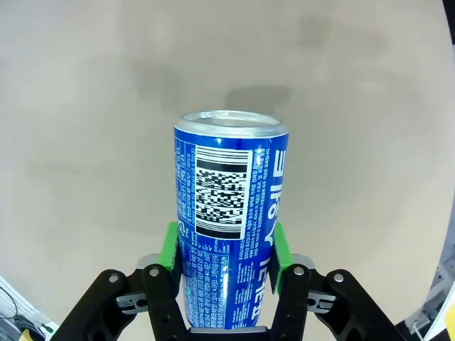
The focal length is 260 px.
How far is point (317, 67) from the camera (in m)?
0.162
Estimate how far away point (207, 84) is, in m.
0.161
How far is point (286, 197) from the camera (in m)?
0.207
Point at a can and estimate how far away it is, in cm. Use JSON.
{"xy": [231, 152], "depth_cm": 9.6}
